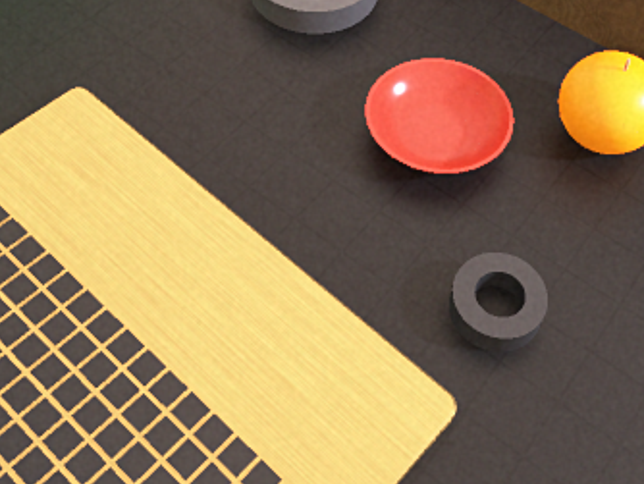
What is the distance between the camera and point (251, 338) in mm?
543

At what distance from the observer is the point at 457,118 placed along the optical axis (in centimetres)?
64.4

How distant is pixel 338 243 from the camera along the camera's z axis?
1.941 feet

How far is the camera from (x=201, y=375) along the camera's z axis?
531 mm

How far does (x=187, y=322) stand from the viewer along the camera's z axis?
54.8cm

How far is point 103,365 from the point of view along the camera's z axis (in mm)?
533

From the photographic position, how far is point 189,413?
518mm

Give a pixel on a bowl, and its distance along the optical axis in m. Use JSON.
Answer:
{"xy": [438, 116], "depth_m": 0.644}

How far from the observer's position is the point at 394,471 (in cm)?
50.2
